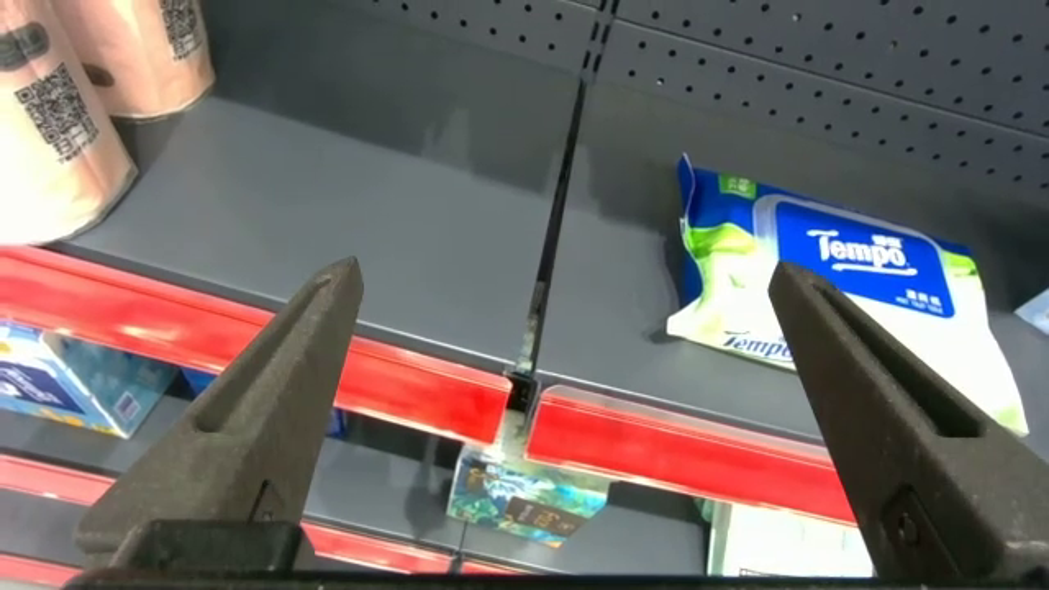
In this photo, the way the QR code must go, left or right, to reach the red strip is right.
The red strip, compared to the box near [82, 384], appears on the right side in the image.
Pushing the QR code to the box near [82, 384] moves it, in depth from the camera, farther
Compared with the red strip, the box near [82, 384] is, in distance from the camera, farther.
